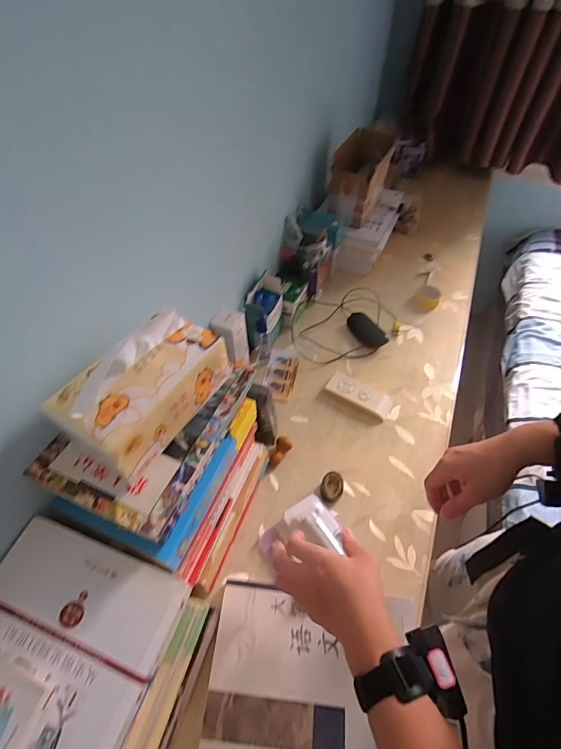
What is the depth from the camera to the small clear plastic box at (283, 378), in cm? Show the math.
Edge pixels: (288, 348), (275, 400)
True span parallel to the image plane: about 11.0 cm
Span in the image = sqrt((288 - 275)^2 + (400 - 348)^2) = 54 px
Focal length: about 390 px
Distance = focal length * true span / span in the image = 390 * 11.0 / 54 = 79.4 cm
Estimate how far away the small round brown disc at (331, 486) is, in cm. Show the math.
Edge pixels: (330, 471), (330, 505)
True span parallel to the image plane: about 5.7 cm
Span in the image = 505 - 471 = 34 px
Distance = focal length * true span / span in the image = 390 * 5.7 / 34 = 65.4 cm
